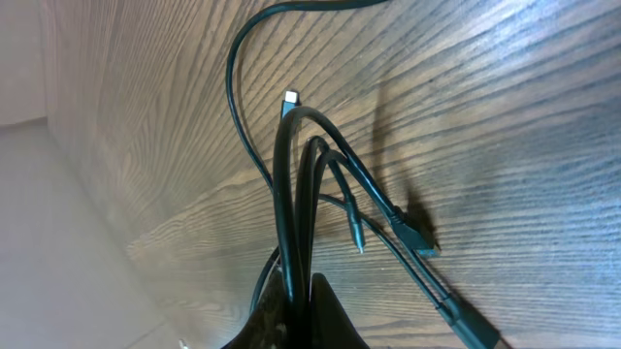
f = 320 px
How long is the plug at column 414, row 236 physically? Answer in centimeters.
3.5 centimeters.
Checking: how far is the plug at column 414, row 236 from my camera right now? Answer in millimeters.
191 millimeters.
